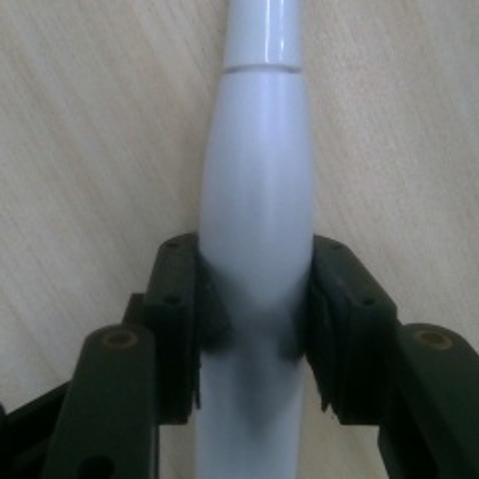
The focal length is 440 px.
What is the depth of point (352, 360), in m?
0.073
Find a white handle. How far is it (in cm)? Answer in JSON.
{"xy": [256, 200], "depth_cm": 8.1}
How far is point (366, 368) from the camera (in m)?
0.073
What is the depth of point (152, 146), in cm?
10.8
